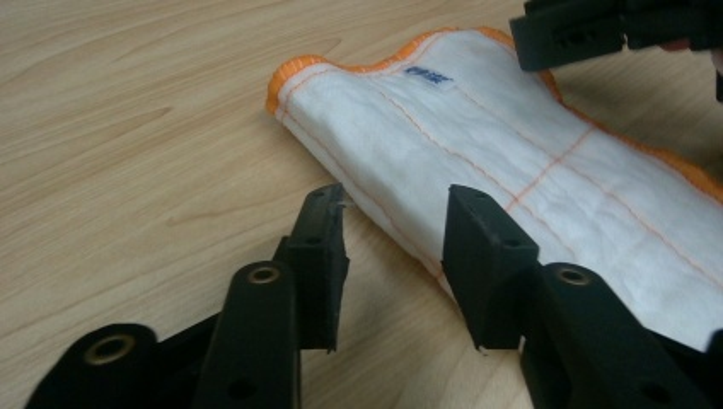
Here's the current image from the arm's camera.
**Distance of the spot at pixel (127, 94) from the lens? In metres, please. Round it. Leave out the unit.**
0.17

**distance from camera to the spot at pixel (208, 130)? In metres, please. Round it. Leave out the unit.**
0.16

**Need depth of the spot at pixel (328, 353) from the camera. In metres, please. Round it. Leave out the unit.**
0.12

**Find the distance between the spot at pixel (246, 295) and the camera. In metres, please. Round it. Leave out the unit.**
0.06

**Estimate the true distance between the spot at pixel (127, 94) and the spot at pixel (353, 259). In metres, please. Round it. Leave out the unit.**
0.13

